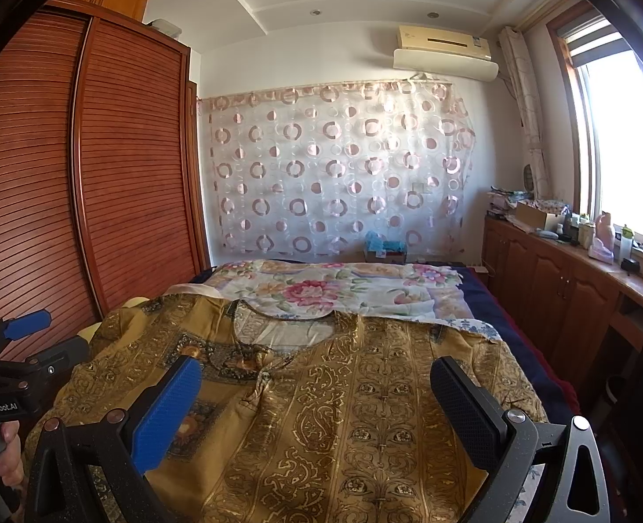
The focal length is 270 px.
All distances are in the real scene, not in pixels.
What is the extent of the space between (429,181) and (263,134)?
1.374m

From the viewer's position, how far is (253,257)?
2.364 meters

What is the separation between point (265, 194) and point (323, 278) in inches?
44.03

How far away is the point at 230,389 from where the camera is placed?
0.310 metres

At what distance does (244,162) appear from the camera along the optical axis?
2111 mm

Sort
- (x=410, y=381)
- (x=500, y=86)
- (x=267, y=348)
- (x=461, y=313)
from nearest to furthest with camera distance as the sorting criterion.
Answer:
(x=410, y=381)
(x=267, y=348)
(x=461, y=313)
(x=500, y=86)

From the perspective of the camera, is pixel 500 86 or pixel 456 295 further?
pixel 500 86

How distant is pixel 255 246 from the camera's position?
91.73 inches

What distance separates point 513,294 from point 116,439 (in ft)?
6.616

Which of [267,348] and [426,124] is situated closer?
[267,348]

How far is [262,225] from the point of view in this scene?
2.265 metres

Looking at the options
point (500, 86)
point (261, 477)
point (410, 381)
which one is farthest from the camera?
point (500, 86)

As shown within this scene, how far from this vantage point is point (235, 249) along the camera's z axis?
2367mm

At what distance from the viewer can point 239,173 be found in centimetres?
214.8

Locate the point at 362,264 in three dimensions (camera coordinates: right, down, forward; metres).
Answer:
(0.236, 0.014, 1.546)

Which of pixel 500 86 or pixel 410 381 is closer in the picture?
pixel 410 381

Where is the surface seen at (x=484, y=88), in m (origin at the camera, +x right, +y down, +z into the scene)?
(1.357, -1.482, 1.636)

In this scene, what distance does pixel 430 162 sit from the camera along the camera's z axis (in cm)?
191.0

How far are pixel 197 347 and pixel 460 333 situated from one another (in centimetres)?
42.9

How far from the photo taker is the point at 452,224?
2.016 m

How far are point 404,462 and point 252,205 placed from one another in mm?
2232

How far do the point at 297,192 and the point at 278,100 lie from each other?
0.797 m

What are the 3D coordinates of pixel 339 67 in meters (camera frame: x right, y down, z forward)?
(0.148, -1.568, 1.782)
